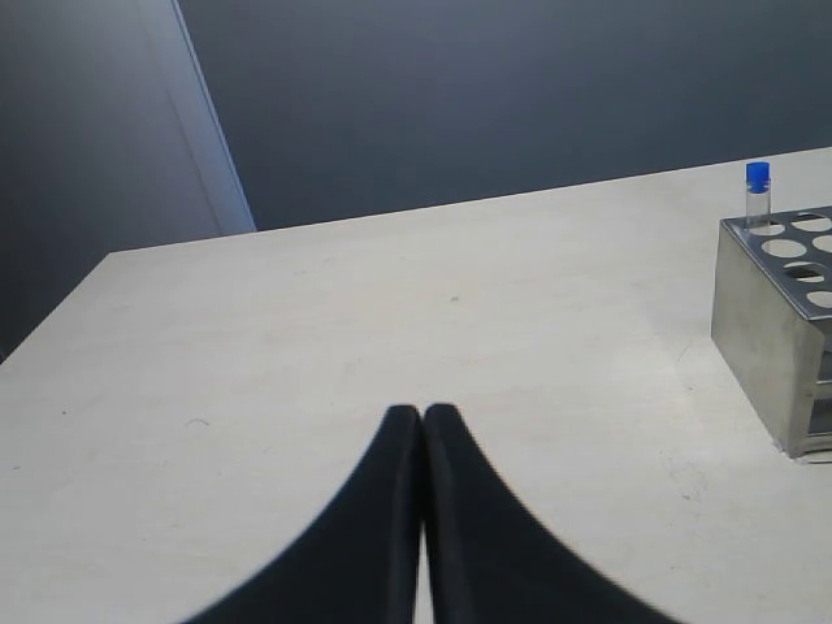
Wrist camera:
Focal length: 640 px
**Question:** How far past the fingertips, in the pointing direction, is the rack seen at (754,326), in metres?
**Answer:** 0.235 m

**Question:** left or right of the gripper, the rack seen at (754,326)?
**Answer:** right

